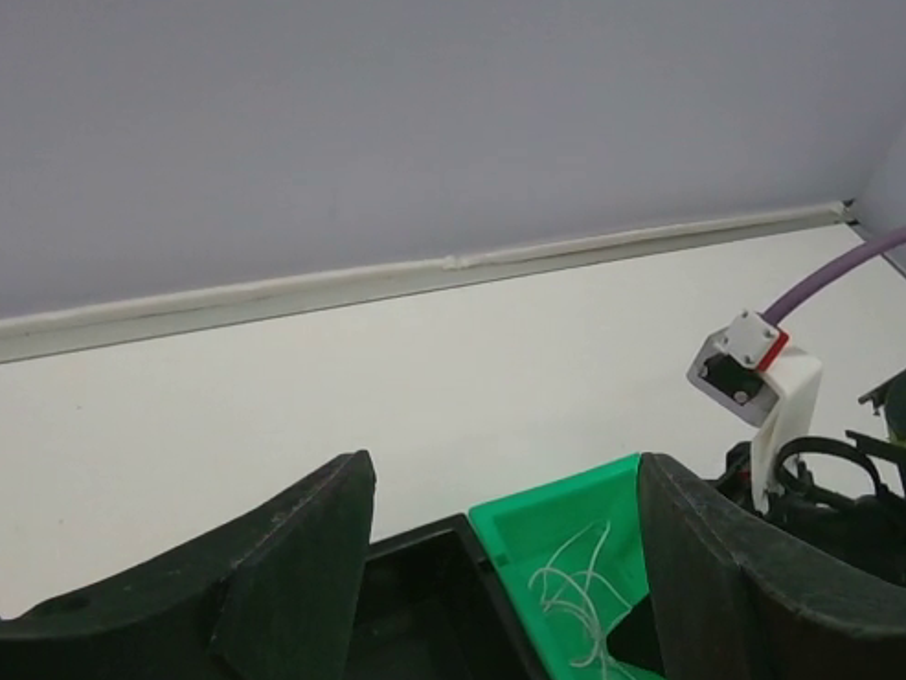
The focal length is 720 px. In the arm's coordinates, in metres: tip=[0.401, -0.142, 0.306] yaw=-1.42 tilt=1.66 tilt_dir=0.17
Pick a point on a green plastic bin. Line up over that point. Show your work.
Green plastic bin: at (583, 515)
Where the gripper would land: below the picture
Gap right in the picture: about 0.091 m
Gap up in the picture: about 0.157 m
Picture right, in the arm's axes = (cos(yaw), sin(yaw)) = (cos(-1.42), sin(-1.42)) = (0.150, -0.989)
Picture up, in the arm's axes = (-sin(yaw), cos(yaw)) = (0.989, 0.150)
Move = gap right * picture right + gap up * picture up = 0.091 * (0.150, -0.989) + 0.157 * (0.989, 0.150) = (0.169, -0.066) m
Target = tip + move = (0.401, -0.142) + (0.169, -0.066) = (0.570, -0.208) m
Length of the move = sqrt(0.169^2 + (-0.066)^2) = 0.181 m
Lined up to begin with (within 0.02 m)? 0.181 >= 0.02, so no
